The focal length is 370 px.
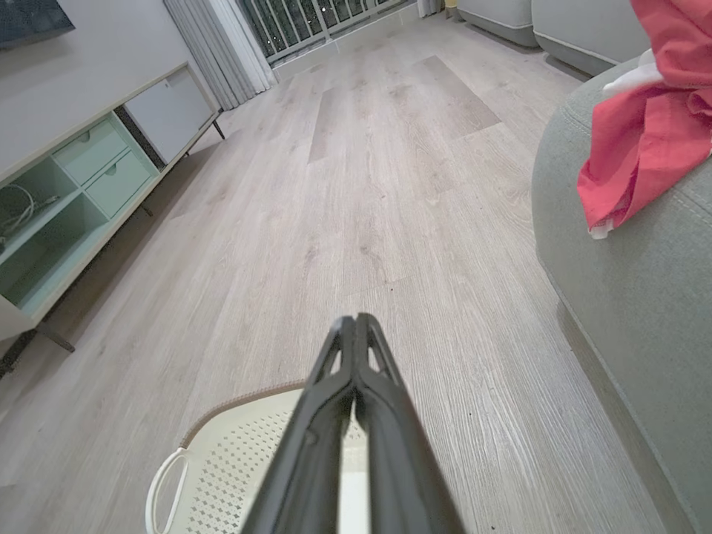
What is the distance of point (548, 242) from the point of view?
0.473 metres

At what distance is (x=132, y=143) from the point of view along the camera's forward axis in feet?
5.709

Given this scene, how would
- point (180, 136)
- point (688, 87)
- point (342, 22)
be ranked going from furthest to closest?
1. point (342, 22)
2. point (180, 136)
3. point (688, 87)

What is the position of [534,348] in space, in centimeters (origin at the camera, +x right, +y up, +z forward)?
(28.6, -13.1, 59.5)

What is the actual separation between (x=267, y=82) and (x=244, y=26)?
52.0 centimetres

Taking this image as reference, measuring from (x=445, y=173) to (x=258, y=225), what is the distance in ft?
2.254

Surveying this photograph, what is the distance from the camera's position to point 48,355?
4.156 ft

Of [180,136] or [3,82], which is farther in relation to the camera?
[180,136]

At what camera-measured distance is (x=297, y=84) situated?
3341mm

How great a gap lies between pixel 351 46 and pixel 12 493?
4.041 m

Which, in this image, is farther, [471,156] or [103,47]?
[103,47]

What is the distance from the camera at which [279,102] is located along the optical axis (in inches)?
119.00

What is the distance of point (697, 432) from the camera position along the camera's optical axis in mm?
252

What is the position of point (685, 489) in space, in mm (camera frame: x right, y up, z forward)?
(266, -180, 290)

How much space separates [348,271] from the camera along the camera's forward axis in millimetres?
941

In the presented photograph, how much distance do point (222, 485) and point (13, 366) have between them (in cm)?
133.4

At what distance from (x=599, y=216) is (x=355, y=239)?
0.758 m

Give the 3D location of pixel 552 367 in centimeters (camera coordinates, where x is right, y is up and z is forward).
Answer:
(29.6, -15.2, 55.9)

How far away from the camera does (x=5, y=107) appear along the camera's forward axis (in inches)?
62.32

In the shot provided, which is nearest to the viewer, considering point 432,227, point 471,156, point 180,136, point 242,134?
point 432,227

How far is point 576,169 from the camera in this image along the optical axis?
1.211ft

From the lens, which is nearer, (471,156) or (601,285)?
(601,285)

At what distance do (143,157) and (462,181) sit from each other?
5.091 ft
